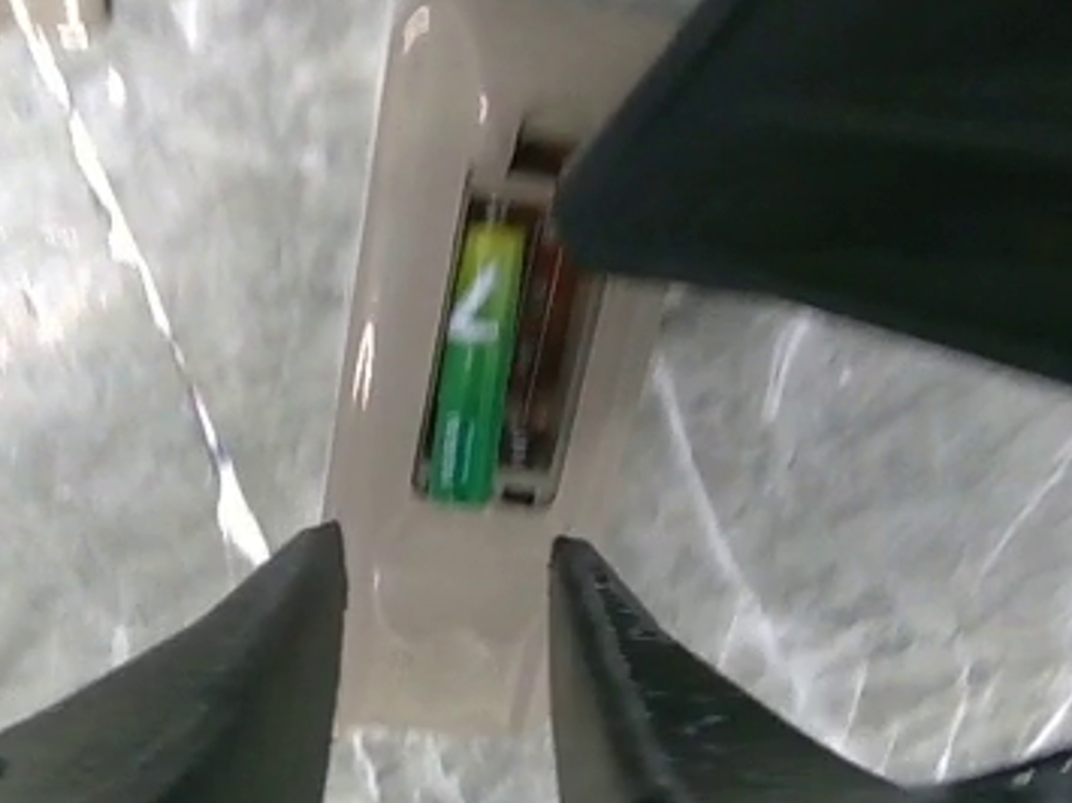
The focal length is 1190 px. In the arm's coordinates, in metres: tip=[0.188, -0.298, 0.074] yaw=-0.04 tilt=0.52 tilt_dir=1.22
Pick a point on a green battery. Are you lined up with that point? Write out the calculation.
Green battery: at (481, 327)
Going straight down, the gripper lands at: (416, 433)
Error right in the image ≈ 0.010 m
Error up in the image ≈ 0.017 m
Image right, in the arm's axes = (cos(yaw), sin(yaw)) = (cos(-0.04), sin(-0.04)) = (0.999, -0.040)
Image up, in the arm's axes = (-sin(yaw), cos(yaw)) = (0.040, 0.999)
Move = error right * image right + error up * image up = 0.010 * (0.999, -0.040) + 0.017 * (0.040, 0.999) = (0.011, 0.017) m
Goal = tip + move = (0.188, -0.298) + (0.011, 0.017) = (0.199, -0.281) m
Distance to move = sqrt(0.011^2 + 0.017^2) = 0.02025 m
Lined up (within 0.02 m)? 0.02025 >= 0.02, so no
